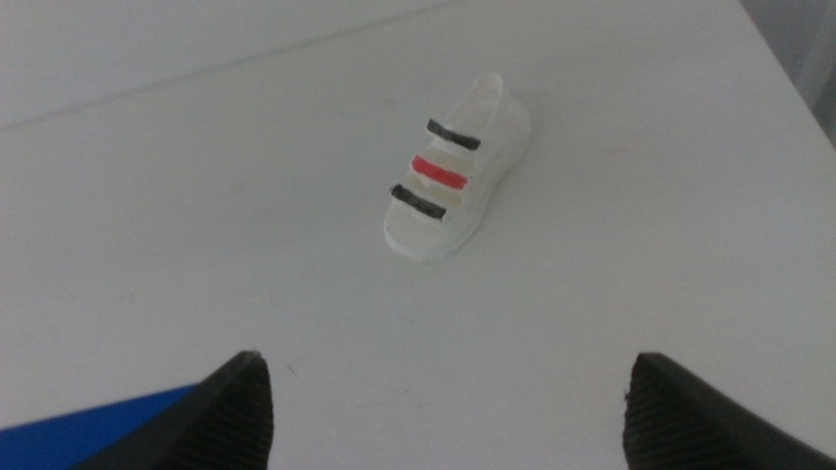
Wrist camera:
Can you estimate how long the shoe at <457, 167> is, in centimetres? 13 cm
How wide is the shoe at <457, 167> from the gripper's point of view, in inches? 2 in
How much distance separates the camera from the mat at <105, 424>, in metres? 0.36 m
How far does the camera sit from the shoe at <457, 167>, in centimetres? 35 cm
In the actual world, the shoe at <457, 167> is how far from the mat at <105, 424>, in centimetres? 26 cm
